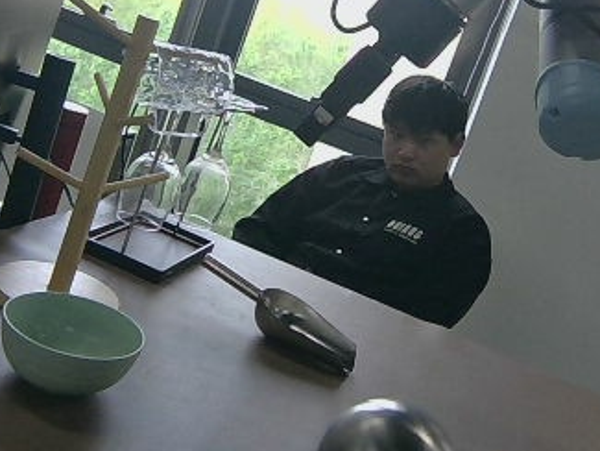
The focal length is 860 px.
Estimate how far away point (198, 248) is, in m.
1.312
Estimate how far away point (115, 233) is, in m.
1.238
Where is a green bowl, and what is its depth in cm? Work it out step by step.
Location: (76, 337)
Edge pixels: (2, 343), (143, 343)
Apparent size = 143 − 2 = 141 px
Physical size ≈ 13.2 cm
Depth = focal length × physical size ÷ apparent size = 860 × 13.2 ÷ 141 = 80.5 cm
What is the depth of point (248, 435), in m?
0.839
